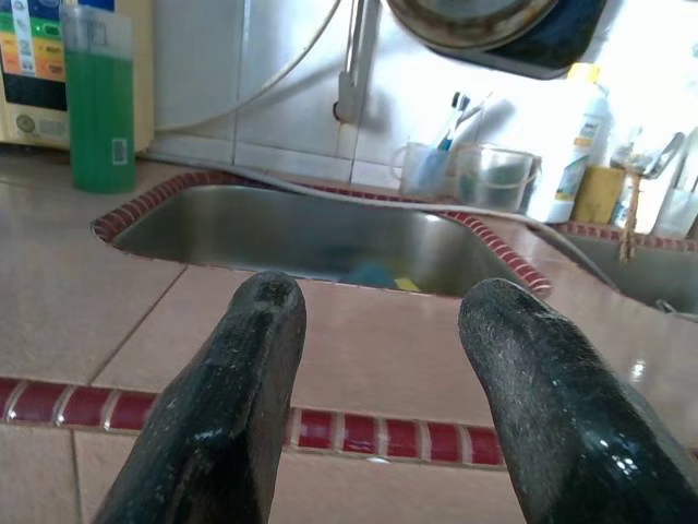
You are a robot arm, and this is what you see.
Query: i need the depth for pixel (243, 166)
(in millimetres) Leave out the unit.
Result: 700
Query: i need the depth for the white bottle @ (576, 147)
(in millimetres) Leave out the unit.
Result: 627
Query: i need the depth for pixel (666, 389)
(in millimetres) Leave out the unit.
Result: 275
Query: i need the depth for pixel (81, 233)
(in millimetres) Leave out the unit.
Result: 348
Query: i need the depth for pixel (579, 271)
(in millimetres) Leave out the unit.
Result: 477
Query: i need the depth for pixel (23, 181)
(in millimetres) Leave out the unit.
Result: 445
